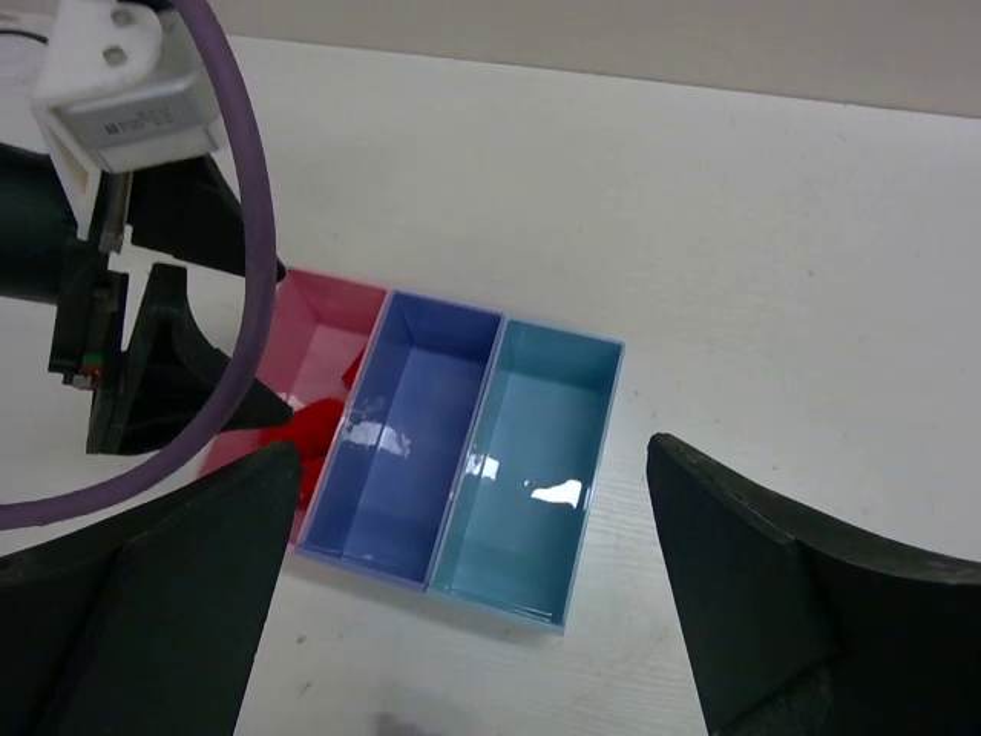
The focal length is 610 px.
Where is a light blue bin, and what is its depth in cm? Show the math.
Location: (509, 555)
Endpoints: (495, 610), (565, 332)
Apparent size = √((565 − 495)² + (610 − 332)²) = 287 px
Physical size ≈ 17.4 cm
Distance = focal length × physical size ÷ apparent size = 610 × 17.4 ÷ 287 = 37.0 cm
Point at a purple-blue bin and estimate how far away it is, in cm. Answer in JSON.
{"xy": [376, 517], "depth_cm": 39.7}
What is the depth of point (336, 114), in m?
0.526
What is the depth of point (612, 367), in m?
0.376
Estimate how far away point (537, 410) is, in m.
0.417
